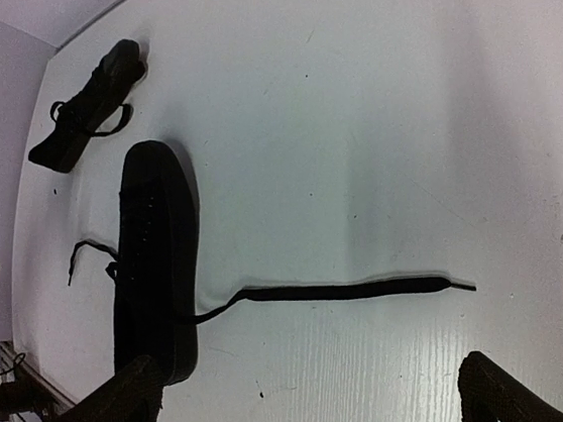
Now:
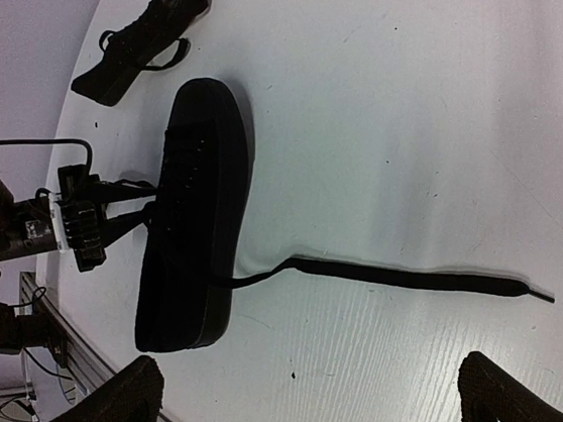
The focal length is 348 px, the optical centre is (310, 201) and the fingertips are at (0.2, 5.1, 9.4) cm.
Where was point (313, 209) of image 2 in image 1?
[254, 245]
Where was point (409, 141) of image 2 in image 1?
[327, 174]
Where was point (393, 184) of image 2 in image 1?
[319, 212]
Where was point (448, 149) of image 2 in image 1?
[362, 176]
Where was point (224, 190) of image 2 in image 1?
[176, 238]
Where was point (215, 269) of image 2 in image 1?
[178, 308]
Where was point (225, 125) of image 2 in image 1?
[170, 181]
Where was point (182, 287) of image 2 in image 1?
[151, 328]
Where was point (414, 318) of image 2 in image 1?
[354, 325]
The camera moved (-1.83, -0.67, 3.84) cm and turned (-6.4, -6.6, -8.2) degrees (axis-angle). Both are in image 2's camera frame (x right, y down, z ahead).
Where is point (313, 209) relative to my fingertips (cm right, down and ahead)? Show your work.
Match in image 1: (254, 245)
Lens distortion: small
With the camera's turn undone = (254, 245) rotated by (6.4, 6.6, 8.2) degrees = (292, 200)
Shift in x = 292 - 313 = -21 px
Pixels from centre = 292 - 310 = -18 px
Depth = (focal length * move right - pixels from centre * move ahead) / shift = (348 * (-1.83) - (-18) * 3.84) / (-21) = (-636.84 - (-69.12)) / (-21) = -567.72 / (-21) = 27.0 cm
Right of the camera = (x - centre x) * depth / focal length = (313 - 310) * 27.0 / 348 = 0.2 cm
Down from the camera = (y - centre y) * depth / focal length = (209 - 201) * 27.0 / 348 = 0.6 cm
Offset = (right, down, depth) - fingertips = (0.2, 0.6, 27.0) - (0.2, 5.1, 9.4) = (0.0, -4.5, 17.6) cm
Between the fingers? no
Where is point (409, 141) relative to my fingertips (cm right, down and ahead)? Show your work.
Match in image 1: (327, 174)
Lens distortion: too large to triangulate
Estimated depth ~ 23.4 cm
Right of the camera ~ 6.9 cm
Down from the camera ~ -4.2 cm
Offset = (right, down, depth) - fingertips = (6.9, -4.2, 23.4) - (0.2, 5.1, 9.4) = (6.7, -9.3, 14.0) cm
Between the fingers? no
